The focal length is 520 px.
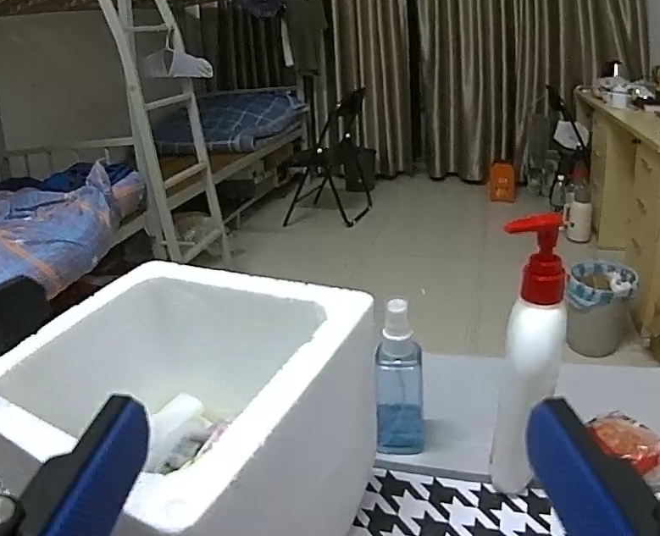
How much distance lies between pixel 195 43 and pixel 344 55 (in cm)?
118.3

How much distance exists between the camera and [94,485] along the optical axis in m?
0.085

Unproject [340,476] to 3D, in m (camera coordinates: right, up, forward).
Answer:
(0.006, -0.118, 0.279)

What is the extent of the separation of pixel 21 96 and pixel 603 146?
3.066 m

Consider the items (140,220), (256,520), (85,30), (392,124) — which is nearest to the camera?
(256,520)

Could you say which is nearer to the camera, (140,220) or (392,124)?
(140,220)

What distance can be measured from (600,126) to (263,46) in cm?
255.3

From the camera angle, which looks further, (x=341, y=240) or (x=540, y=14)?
(x=540, y=14)

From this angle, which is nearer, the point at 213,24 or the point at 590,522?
the point at 590,522

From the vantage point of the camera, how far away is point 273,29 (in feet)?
12.041

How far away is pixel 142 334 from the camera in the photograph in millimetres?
336

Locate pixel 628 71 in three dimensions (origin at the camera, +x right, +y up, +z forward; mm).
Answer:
(2085, 1369, 3017)

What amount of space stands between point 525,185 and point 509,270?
4.479 feet

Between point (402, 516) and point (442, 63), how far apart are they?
359.2cm

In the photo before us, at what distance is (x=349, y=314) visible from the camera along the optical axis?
27.6 centimetres

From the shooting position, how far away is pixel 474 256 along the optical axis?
2519 mm

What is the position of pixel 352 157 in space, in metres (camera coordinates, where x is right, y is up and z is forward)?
(0.139, 0.704, 3.255)

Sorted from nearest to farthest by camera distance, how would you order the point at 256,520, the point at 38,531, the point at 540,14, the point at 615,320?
the point at 38,531 → the point at 256,520 → the point at 615,320 → the point at 540,14

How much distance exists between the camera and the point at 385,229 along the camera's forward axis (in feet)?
9.613

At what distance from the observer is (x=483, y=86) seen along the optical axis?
3.405 m

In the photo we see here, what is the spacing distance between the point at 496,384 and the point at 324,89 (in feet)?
11.916

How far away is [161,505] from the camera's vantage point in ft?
0.530

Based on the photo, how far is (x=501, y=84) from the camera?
3415 millimetres
